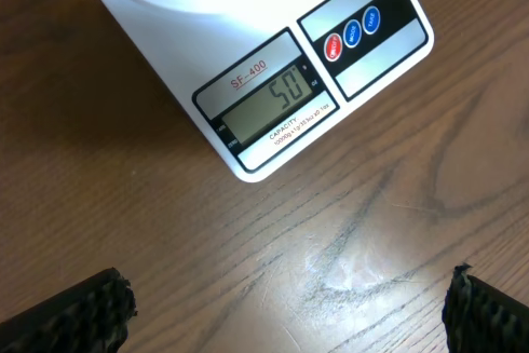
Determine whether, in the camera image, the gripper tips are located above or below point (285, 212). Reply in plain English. The gripper tips appear below point (285, 212) in the camera image.
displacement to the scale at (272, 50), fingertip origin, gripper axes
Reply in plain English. Move the gripper 1.0 centimetres left, 4.7 centimetres up and 13.5 centimetres forward.
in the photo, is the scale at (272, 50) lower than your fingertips No.
